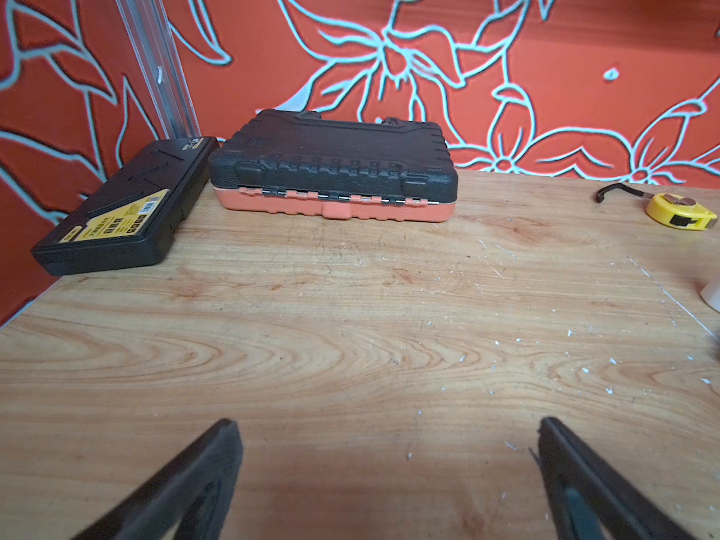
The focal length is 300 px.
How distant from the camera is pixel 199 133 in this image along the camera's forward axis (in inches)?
18.82

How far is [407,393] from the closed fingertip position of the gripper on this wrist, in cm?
11.0

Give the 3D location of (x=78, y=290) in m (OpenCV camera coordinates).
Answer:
(-0.226, 0.015, 0.269)

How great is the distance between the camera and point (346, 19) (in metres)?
0.38

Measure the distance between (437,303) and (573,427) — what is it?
12.0 centimetres

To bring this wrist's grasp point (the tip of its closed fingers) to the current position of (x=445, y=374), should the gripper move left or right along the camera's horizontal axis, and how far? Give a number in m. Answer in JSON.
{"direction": "right", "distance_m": 0.052}

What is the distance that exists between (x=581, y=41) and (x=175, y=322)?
0.56 m

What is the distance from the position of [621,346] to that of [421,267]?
17.1 centimetres

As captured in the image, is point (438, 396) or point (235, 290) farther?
point (235, 290)

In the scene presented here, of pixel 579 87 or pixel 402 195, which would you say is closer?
pixel 402 195

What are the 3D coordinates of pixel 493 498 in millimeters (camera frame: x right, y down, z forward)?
(71, 113, 156)

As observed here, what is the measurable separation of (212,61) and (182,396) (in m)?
0.41

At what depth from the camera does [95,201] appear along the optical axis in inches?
12.77

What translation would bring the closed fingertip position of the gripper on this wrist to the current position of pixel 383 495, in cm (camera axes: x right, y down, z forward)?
(0.4, 6.2, 6.4)

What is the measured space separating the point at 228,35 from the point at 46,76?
0.19m

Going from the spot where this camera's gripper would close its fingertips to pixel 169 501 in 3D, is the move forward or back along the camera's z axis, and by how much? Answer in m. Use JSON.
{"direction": "back", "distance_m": 0.022}

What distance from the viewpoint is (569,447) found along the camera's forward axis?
0.07 m

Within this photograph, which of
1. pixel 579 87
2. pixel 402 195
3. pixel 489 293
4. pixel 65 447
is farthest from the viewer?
pixel 579 87

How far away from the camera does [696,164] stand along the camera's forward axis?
1.446 ft

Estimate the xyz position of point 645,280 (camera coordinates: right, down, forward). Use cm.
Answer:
(28.4, 1.0, 27.4)

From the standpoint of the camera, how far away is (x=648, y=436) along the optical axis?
17.4cm

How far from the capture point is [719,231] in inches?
13.34

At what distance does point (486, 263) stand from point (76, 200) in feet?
1.44

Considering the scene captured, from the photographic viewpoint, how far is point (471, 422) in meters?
0.18

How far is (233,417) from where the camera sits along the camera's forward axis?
192 millimetres

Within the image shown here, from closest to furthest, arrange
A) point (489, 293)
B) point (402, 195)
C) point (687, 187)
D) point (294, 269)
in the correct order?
point (489, 293)
point (294, 269)
point (402, 195)
point (687, 187)

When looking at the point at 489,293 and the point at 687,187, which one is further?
the point at 687,187
